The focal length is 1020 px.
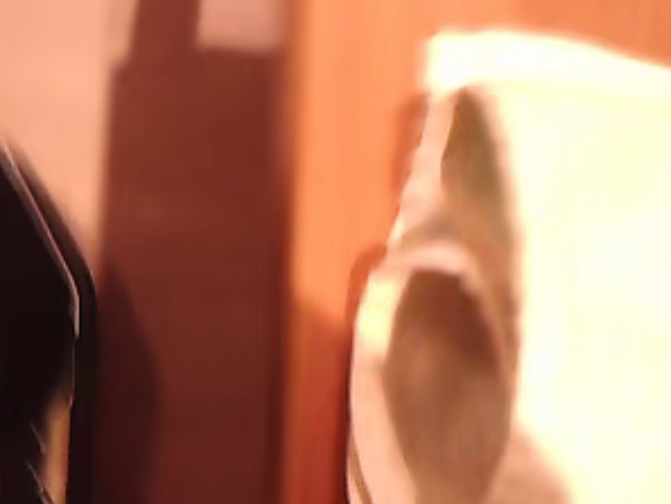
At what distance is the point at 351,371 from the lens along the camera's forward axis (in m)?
0.185

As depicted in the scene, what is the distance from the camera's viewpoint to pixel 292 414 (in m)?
0.184

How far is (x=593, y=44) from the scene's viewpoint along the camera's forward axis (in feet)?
0.708

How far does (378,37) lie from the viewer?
0.675 ft

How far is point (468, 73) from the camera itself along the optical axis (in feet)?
0.678

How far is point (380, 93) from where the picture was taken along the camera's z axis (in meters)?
0.203

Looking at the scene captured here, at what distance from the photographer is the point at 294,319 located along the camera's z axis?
189mm

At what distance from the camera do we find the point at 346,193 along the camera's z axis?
0.646 feet

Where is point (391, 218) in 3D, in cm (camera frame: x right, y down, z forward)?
(1.1, -0.6, 19.8)

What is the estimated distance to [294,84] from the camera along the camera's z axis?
201mm
